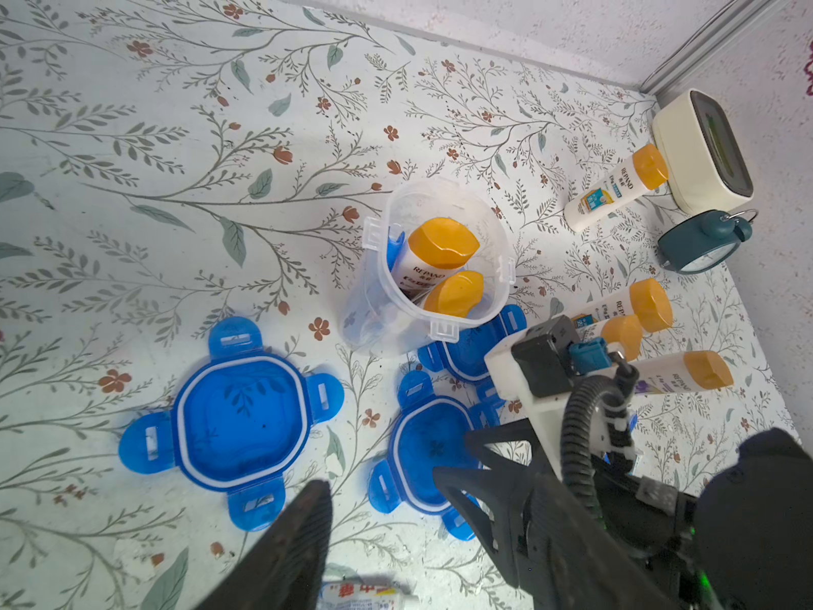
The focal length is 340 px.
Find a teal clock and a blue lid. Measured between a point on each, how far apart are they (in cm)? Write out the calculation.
Teal clock: at (700, 242), depth: about 47.8 cm
Blue lid: at (460, 357), depth: about 31.2 cm
Offset in the image plane: about 36.9 cm
Depth offset = 47.8 - 31.2 = 16.6 cm
Straight-line distance = sqrt(offset in the image plane^2 + depth offset^2) = sqrt(36.9^2 + 16.6^2) = 40.5 cm
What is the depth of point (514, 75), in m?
0.478
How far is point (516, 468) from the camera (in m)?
0.216
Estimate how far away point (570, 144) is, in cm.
49.7
